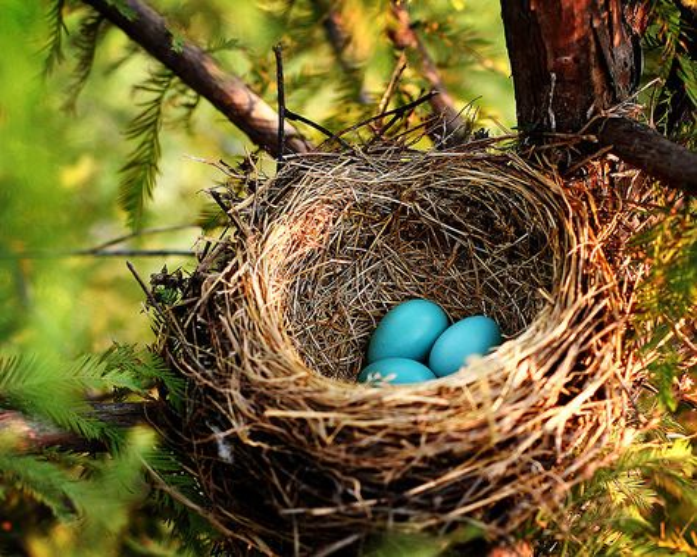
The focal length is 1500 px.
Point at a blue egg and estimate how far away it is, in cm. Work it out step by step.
Position in the image: (408, 331)
Edges: (368, 354), (444, 312)
Size in pixels = sqrt((444 - 368)**2 + (354 - 312)**2) = 87 px
Actual size ~ 2.9 cm
Depth = focal length * actual size / size in pixels = 1500 * 2.9 / 87 = 50.0 cm
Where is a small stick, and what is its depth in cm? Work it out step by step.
Position in the image: (280, 102)
Edges: (280, 43), (281, 162)
Size in pixels = sqrt((281 - 280)**2 + (162 - 43)**2) = 119 px
Actual size ~ 3.7 cm
Depth = focal length * actual size / size in pixels = 1500 * 3.7 / 119 = 46.6 cm
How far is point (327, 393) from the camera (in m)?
0.42
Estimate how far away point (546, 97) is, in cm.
44.9
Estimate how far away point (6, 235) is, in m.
0.30
